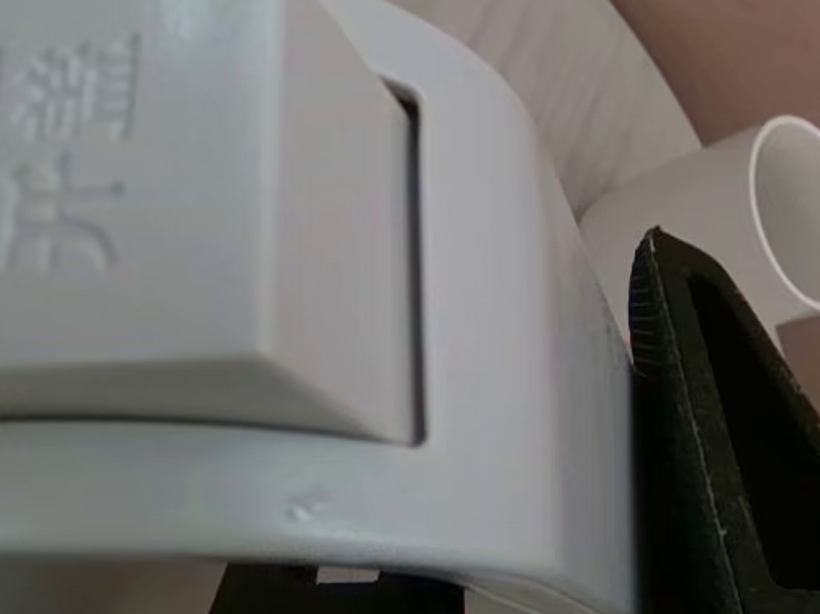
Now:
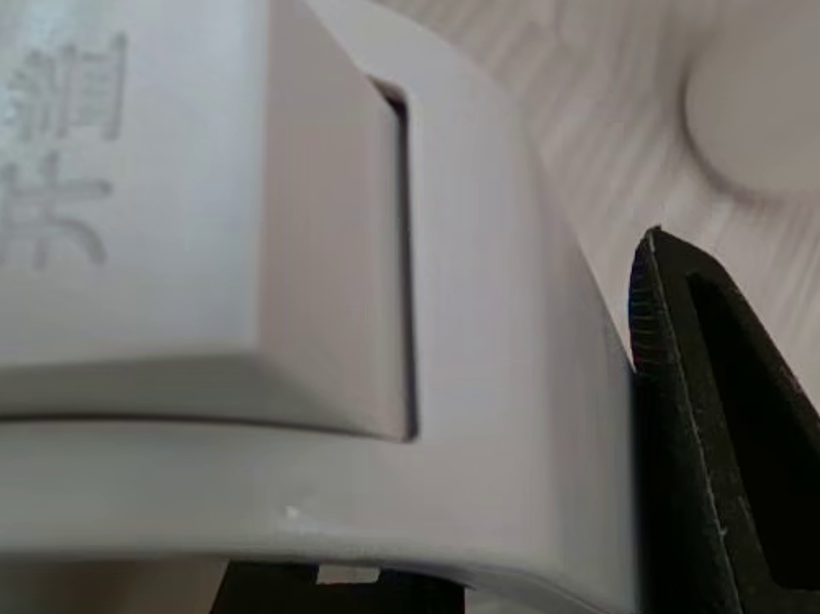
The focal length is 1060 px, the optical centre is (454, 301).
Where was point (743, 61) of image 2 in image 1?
[635, 220]
